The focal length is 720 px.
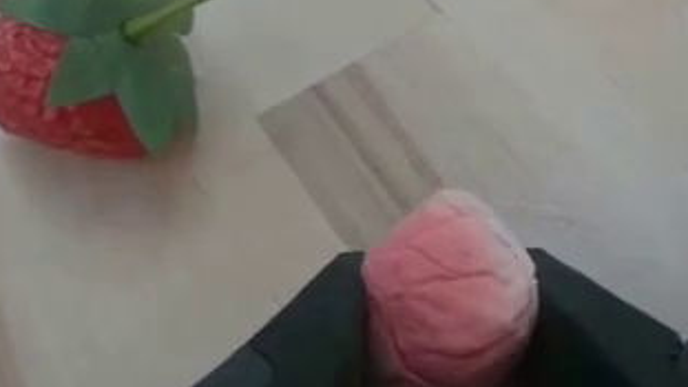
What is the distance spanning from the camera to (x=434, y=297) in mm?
89

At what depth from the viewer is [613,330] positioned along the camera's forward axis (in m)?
0.076

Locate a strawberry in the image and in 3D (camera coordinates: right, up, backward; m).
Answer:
(87, 80), at (-0.041, 0.018, -0.116)

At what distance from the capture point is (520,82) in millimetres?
135

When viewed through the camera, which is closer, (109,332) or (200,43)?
(109,332)

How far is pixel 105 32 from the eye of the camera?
0.120 m

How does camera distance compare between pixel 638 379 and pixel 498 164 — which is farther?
pixel 498 164

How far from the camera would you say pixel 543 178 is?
0.407 ft

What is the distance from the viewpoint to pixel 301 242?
0.124m

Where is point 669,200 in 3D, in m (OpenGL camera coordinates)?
(0.055, -0.001, -0.119)

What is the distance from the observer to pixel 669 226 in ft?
0.383

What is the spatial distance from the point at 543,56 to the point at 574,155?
23 millimetres

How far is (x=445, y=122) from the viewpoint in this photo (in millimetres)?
132

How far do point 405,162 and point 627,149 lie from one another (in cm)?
3.9

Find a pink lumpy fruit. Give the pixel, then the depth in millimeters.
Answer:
[450,301], 88 millimeters

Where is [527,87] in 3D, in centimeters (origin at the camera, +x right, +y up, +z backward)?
(3.5, 2.0, -13.4)

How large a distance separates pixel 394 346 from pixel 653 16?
9.1cm

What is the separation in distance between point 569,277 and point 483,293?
0.013 metres

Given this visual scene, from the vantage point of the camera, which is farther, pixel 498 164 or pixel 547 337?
pixel 498 164
